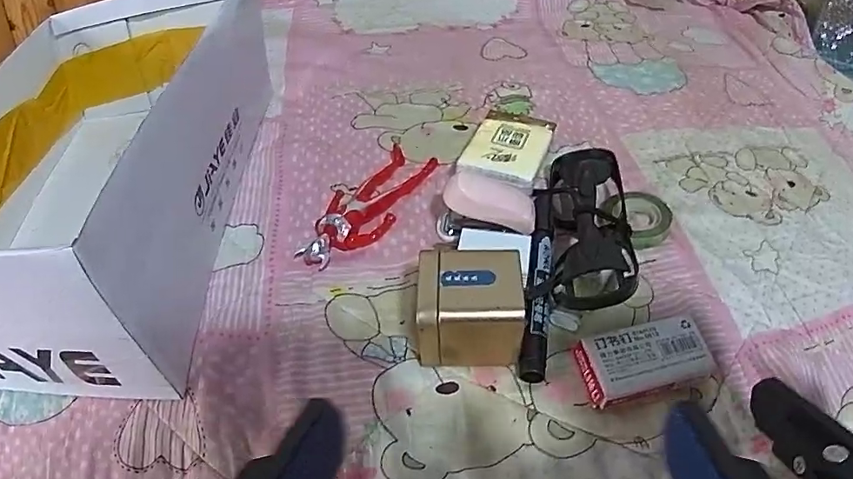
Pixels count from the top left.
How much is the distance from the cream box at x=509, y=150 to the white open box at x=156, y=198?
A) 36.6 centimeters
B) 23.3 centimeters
B
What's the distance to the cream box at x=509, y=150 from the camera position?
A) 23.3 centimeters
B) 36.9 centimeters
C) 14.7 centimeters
B
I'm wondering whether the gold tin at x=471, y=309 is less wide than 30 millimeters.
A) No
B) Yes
A
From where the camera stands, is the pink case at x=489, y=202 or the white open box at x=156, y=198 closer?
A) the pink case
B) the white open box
B
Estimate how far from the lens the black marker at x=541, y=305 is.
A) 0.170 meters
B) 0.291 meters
B
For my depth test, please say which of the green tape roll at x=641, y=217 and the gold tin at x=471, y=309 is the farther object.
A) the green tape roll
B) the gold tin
A
